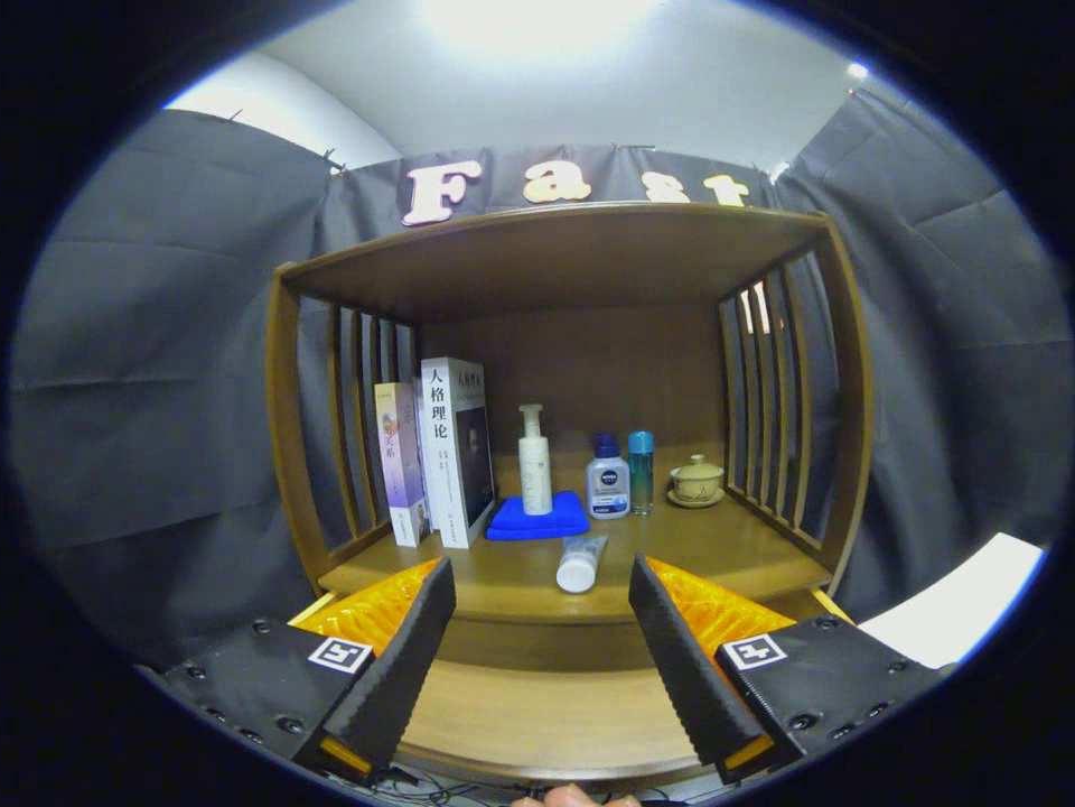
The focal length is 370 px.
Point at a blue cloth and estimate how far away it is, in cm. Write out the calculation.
Position in the image: (566, 522)
Opposite edges: (490, 521), (584, 511)
Size in pixels = √((584 − 490)² + (521 − 511)²) = 95 px
Real size ≈ 12.7 cm
Depth = focal length × real size ÷ size in pixels = 370 × 12.7 ÷ 95 = 49.5 cm
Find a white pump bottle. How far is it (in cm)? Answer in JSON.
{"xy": [535, 485], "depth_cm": 50.5}
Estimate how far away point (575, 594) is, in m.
0.307
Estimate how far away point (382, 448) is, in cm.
41.2
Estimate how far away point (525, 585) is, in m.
0.329
